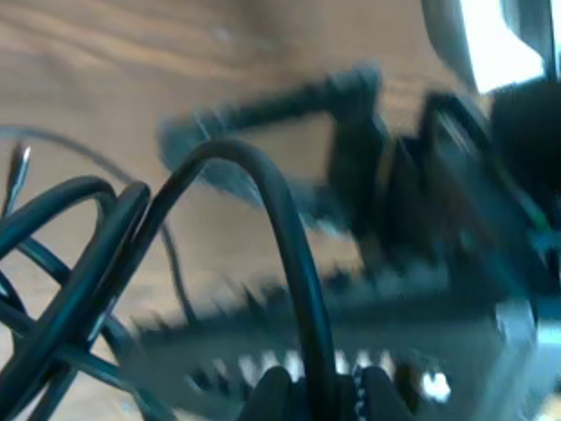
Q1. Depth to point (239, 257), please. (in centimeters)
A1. 57.7

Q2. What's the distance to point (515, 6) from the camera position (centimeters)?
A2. 12.6

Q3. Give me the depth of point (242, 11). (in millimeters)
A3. 561

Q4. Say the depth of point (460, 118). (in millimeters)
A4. 185

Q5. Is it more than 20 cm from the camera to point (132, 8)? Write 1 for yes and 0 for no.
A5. 1

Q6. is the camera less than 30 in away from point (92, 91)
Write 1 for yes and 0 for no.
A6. 1

